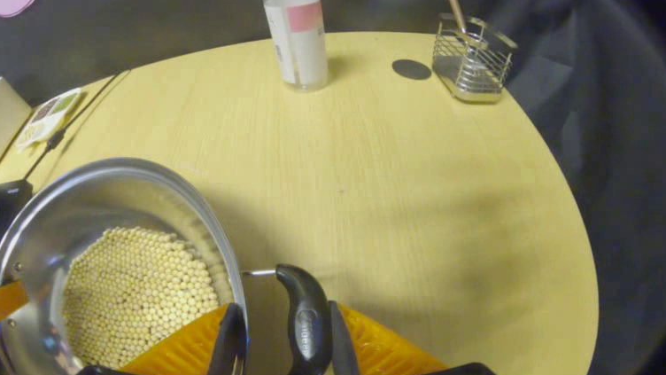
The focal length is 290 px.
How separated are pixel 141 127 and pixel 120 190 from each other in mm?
199

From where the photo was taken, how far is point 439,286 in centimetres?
20.4

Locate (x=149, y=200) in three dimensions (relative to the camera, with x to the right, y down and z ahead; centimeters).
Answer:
(-13.5, 1.0, 17.8)

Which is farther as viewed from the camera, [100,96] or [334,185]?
[100,96]

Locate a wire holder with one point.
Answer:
(470, 57)

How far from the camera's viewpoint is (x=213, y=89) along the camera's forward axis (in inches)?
13.78

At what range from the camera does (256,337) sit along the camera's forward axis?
0.180 meters

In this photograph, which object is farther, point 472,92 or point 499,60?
point 472,92

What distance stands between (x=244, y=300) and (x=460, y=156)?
0.838 ft

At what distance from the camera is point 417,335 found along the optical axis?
0.182m

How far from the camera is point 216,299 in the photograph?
0.567 feet

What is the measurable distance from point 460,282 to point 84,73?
742 mm

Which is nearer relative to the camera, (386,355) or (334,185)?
(386,355)

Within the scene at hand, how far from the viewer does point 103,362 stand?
0.130 m

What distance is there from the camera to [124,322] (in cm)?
15.8

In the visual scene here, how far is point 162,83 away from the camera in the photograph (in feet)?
1.223

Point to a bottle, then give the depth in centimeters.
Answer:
[298,26], 24.7 centimeters

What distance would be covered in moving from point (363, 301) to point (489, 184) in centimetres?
17.8

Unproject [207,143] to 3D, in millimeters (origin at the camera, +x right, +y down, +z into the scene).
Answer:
(-139, -58, 293)

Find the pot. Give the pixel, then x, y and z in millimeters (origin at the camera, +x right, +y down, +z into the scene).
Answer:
(67, 225), at (-234, 37, 168)
